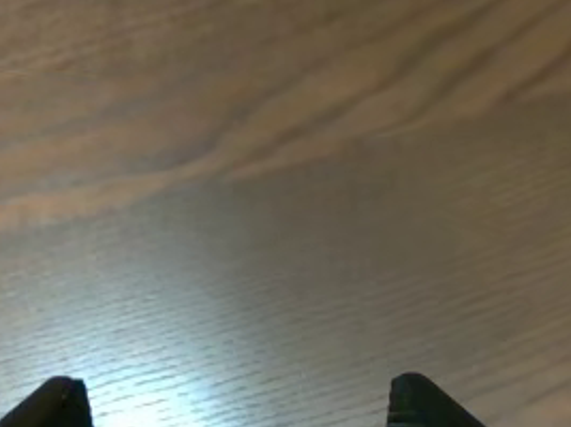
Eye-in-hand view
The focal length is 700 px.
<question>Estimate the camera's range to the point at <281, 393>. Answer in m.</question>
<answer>0.371 metres</answer>
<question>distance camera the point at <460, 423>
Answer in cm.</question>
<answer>7.9 centimetres</answer>
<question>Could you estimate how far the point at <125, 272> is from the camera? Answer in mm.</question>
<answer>352 millimetres</answer>
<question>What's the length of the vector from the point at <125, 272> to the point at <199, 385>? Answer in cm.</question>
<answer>7.2 centimetres</answer>
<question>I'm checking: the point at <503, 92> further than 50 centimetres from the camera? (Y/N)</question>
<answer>N</answer>
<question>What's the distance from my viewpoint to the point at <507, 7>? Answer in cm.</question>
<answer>34.8 centimetres</answer>
